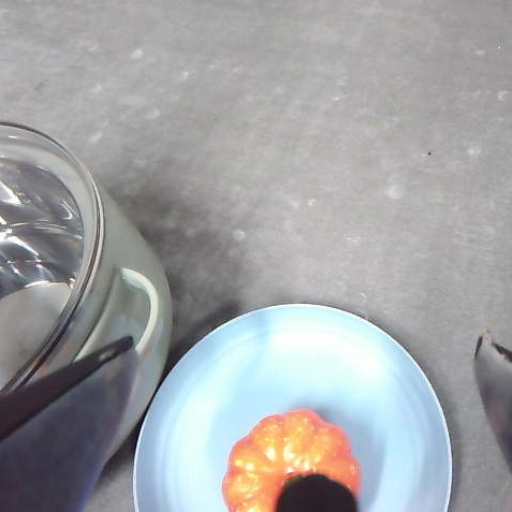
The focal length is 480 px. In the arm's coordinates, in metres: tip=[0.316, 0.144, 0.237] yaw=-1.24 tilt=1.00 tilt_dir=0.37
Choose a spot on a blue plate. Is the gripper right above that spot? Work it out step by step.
Blue plate: pixel (279, 359)
Spot straight below the gripper: (324, 479)
Error right in the picture ≈ -0.033 m
Error up in the picture ≈ 0.093 m
Picture right, in the arm's axes = (cos(yaw), sin(yaw)) = (cos(-1.24), sin(-1.24)) = (0.325, -0.946)
Picture up, in the arm's axes = (-sin(yaw), cos(yaw)) = (0.946, 0.325)
Move = error right × picture right + error up × picture up = -0.033 × (0.325, -0.946) + 0.093 × (0.946, 0.325) = (0.077, 0.061) m
Goal = tip + move = (0.316, 0.144) + (0.077, 0.061) = (0.393, 0.205) m
Length of the move = √(0.077² + 0.061²) = 0.098 m
Lined up (within 0.02 m)? 0.098 ≥ 0.02, so no
